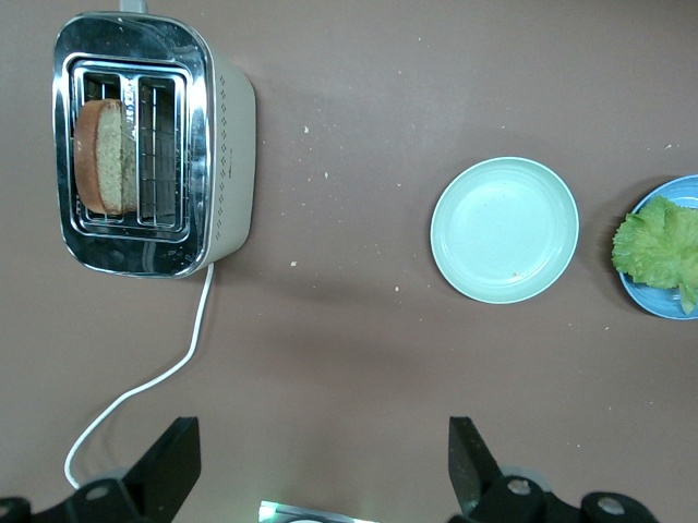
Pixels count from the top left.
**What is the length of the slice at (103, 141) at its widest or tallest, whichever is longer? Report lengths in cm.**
Somewhere around 10 cm.

